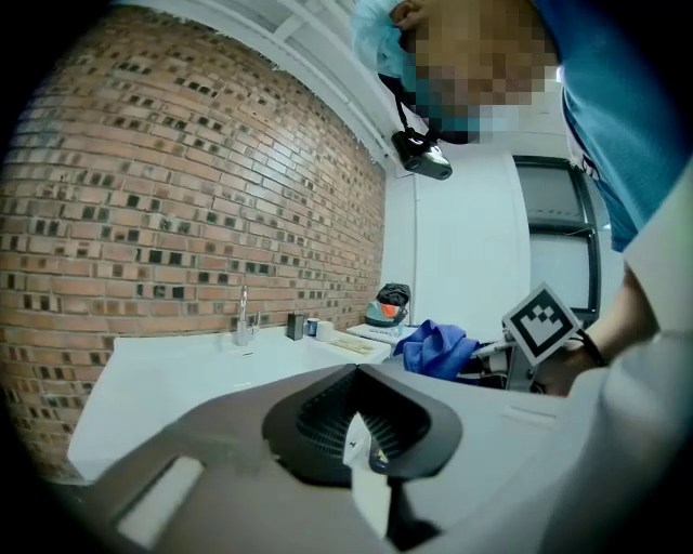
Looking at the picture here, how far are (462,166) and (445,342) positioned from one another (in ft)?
6.337

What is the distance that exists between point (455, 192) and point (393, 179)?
70.4 cm

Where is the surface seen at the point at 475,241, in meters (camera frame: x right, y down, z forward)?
(1.093, -0.362, 1.230)

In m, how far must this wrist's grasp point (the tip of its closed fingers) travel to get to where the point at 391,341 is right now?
0.905

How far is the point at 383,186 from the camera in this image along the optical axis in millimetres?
1709

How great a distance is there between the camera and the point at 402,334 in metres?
1.064

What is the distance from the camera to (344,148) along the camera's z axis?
3.646 ft

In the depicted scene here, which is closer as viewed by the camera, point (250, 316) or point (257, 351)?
point (257, 351)

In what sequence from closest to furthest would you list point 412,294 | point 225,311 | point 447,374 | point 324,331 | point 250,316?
point 447,374
point 225,311
point 250,316
point 324,331
point 412,294

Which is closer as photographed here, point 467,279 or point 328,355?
point 328,355

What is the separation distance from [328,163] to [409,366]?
1.256 metres

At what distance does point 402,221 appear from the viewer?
161.3 centimetres

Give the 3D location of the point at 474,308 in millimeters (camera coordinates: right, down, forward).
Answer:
(1051, 229, 1209)

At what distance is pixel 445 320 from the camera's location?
133.3 cm

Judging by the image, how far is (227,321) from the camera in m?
0.585

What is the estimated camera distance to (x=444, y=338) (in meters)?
0.188

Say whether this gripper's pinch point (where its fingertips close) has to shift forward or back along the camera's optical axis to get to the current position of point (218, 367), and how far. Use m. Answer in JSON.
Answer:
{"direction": "forward", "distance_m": 0.270}

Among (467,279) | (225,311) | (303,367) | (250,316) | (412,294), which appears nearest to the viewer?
(303,367)

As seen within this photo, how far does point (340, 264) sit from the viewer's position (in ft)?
3.860

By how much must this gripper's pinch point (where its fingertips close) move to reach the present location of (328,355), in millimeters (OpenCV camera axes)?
(-106, 246, 519)

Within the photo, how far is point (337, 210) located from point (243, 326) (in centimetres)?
93.4

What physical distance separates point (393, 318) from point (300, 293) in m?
0.712

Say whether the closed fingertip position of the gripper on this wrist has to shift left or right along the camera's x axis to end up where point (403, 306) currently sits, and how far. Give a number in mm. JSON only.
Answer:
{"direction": "right", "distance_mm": 388}

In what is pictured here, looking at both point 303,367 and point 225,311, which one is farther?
point 225,311

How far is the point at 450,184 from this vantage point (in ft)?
4.386

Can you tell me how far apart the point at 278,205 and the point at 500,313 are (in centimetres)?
178.6

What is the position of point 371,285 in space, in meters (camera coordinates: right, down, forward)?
(0.186, 0.027, 1.571)
